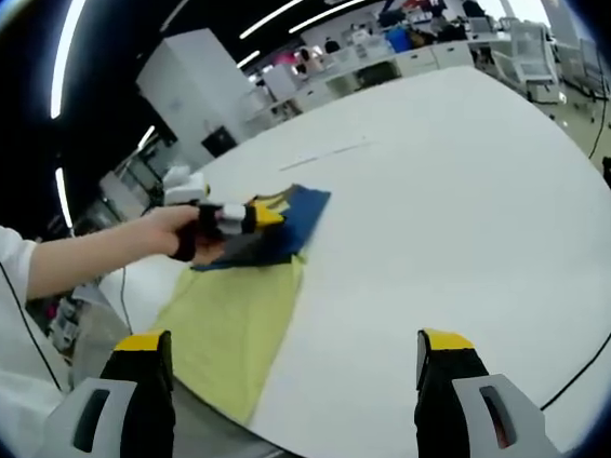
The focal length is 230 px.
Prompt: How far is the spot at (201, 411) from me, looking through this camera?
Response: ~22.5 cm

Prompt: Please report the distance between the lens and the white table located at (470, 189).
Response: ~25.3 cm

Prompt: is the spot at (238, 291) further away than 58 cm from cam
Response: No

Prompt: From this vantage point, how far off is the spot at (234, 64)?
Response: ~283.8 cm

